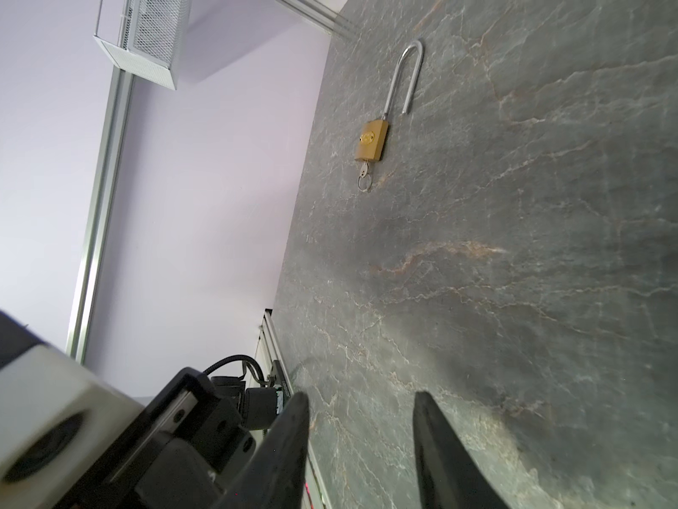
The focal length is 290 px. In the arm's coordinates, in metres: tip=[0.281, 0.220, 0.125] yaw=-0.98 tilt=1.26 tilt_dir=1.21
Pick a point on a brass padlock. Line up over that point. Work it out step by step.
Brass padlock: pixel (374, 131)
Spot straight below the gripper: (552, 396)
Gap right in the picture: about -0.130 m
Gap up in the picture: about 0.269 m
Picture right, in the arm's axes = (cos(yaw), sin(yaw)) = (cos(-0.98), sin(-0.98)) = (0.557, -0.830)
Picture up, in the arm's axes = (-sin(yaw), cos(yaw)) = (0.830, 0.557)
Move = gap right * picture right + gap up * picture up = -0.130 * (0.557, -0.830) + 0.269 * (0.830, 0.557) = (0.151, 0.258) m
Goal = tip + move = (0.281, 0.220) + (0.151, 0.258) = (0.432, 0.478) m
Distance to move = sqrt(0.151^2 + 0.258^2) = 0.299 m
Already lined up (within 0.02 m)? 0.299 >= 0.02, so no
